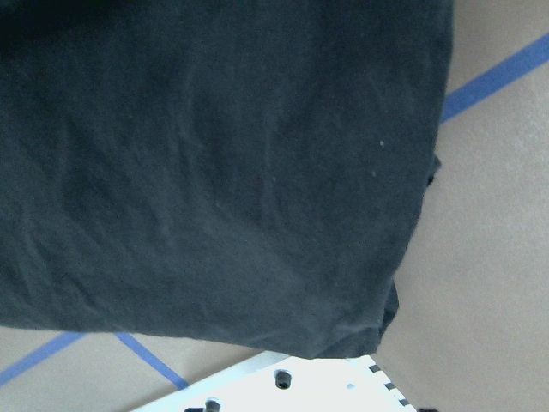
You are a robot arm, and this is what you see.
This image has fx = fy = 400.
How far does the spot at pixel <45, 99> sit from the spot at pixel <49, 112>? Give it in millimeters. Answer: 7
From the camera, how far is the spot at pixel <49, 112>? Give it in millimeters. Answer: 185
does the camera sit more than 400 millimeters from the spot at pixel <82, 118> Answer: no
The spot at pixel <517, 296> closer than 100 millimeters to the lens? Answer: no
Not the pixel distance, the real one: how far is the spot at pixel <294, 360> from the spot at pixel <156, 321>? Give it in millimeters. Answer: 92
depth check: the spot at pixel <13, 95> beyond the spot at pixel <294, 360>? Answer: no
